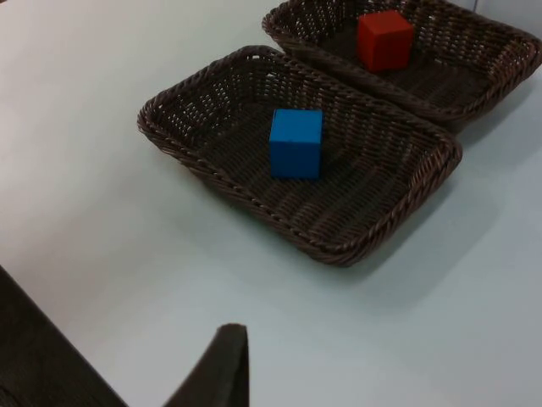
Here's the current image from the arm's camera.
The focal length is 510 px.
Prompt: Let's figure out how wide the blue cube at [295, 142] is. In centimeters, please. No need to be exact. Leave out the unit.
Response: 5

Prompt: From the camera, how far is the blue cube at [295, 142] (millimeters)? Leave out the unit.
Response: 499

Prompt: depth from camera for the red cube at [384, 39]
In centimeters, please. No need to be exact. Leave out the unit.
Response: 61

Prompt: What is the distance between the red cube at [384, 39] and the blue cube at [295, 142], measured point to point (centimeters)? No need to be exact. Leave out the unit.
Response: 20

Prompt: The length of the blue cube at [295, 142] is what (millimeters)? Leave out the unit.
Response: 70

